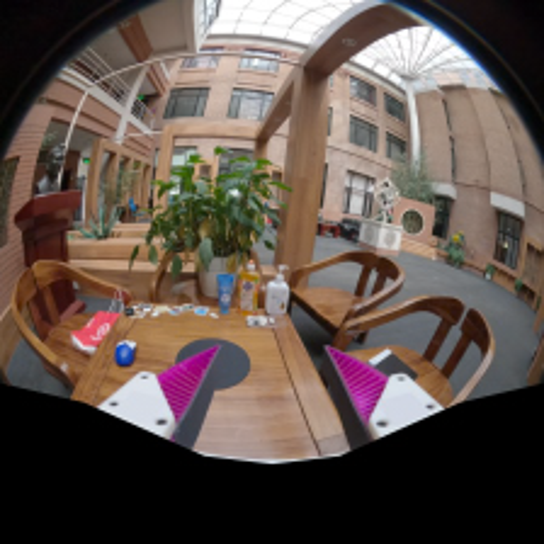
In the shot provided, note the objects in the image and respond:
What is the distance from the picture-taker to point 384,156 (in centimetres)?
717.9

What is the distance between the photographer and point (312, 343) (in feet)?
5.38

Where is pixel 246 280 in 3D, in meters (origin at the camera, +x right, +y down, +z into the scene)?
(-0.094, 0.033, 0.774)

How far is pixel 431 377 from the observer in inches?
27.23

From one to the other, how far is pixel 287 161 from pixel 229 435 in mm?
2056

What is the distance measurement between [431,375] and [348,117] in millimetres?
9014

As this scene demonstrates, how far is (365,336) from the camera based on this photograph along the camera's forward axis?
1595 mm

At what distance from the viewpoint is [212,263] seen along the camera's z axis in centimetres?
116.0

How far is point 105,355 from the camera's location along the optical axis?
0.44 metres

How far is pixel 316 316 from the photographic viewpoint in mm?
1259

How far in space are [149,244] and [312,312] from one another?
1127 mm

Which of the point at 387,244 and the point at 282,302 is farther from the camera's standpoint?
the point at 387,244

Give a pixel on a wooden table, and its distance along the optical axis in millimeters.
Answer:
(263, 414), 400 millimeters

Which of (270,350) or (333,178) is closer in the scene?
(270,350)

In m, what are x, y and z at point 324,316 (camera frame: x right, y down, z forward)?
(0.303, 0.266, 1.199)

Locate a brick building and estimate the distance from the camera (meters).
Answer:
(341, 122), 6.454 meters

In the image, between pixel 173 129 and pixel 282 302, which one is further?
pixel 173 129

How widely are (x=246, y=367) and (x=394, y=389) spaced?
1.709 feet

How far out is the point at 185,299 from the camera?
3.899 feet
